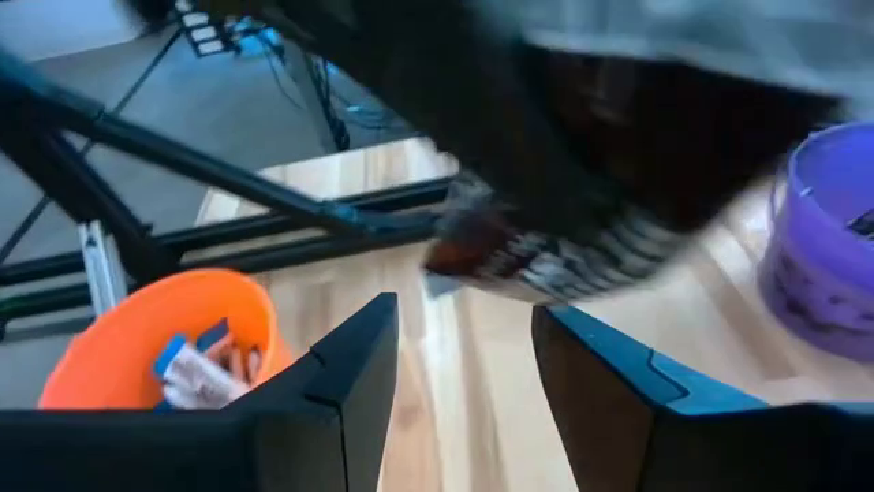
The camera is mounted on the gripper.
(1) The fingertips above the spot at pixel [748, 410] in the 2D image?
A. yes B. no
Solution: A
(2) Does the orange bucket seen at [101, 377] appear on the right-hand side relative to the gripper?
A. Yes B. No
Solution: B
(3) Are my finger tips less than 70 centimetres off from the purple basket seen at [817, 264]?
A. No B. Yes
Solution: B
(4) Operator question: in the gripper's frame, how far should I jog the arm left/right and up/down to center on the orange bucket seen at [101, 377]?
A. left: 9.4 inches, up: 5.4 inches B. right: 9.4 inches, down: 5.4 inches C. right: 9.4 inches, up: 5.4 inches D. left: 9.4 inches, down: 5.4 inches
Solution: D
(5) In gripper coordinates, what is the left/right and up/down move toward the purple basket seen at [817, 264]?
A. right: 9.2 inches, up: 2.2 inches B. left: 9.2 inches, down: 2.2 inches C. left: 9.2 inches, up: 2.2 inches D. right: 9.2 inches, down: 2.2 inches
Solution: D
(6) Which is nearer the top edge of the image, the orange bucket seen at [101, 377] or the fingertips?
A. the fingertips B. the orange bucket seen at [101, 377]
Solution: A
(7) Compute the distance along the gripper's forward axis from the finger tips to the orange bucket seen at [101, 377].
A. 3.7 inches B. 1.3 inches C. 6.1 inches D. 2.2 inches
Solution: C
